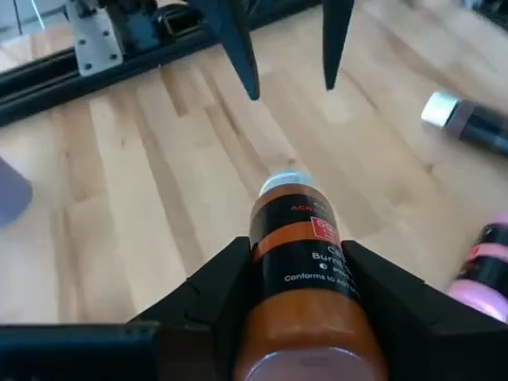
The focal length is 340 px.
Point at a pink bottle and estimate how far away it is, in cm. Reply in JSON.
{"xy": [494, 270], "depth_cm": 21.3}
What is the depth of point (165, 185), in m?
0.318
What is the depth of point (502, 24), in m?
0.379
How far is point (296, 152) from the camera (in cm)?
32.0
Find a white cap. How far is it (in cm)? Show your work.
Pixel: (442, 102)
Endpoints: (432, 123), (447, 93)
Apparent span = sqrt((447 - 432)^2 + (123 - 93)^2) = 34 px
True span ≈ 2.9 cm
Distance = focal length * true span / apparent span = 340 * 2.9 / 34 = 29.0 cm
